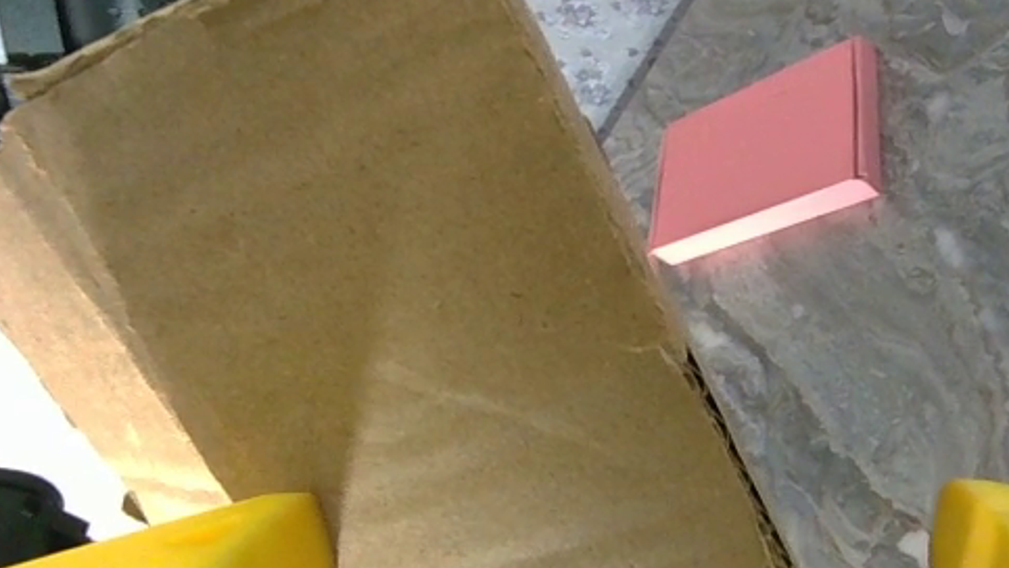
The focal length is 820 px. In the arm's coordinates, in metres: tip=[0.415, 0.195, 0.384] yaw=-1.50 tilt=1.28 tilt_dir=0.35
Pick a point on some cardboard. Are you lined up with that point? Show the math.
Cardboard: at (303, 237)
Going straight down, the gripper lands at: (628, 524)
Offset right in the image ≈ -0.002 m
Offset up in the image ≈ 0.017 m
Image right, in the arm's axes = (cos(yaw), sin(yaw)) = (cos(-1.50), sin(-1.50)) = (0.071, -0.997)
Image up, in the arm's axes = (-sin(yaw), cos(yaw)) = (0.997, 0.071)
Move = offset right * image right + offset up * image up = -0.002 * (0.071, -0.997) + 0.017 * (0.997, 0.071) = (0.017, 0.003) m
Target = tip + move = (0.415, 0.195) + (0.017, 0.003) = (0.432, 0.198) m
Distance to move = sqrt(0.017^2 + 0.003^2) = 0.017 m
Lined up (within 0.02 m)? 0.017 < 0.02, so yes
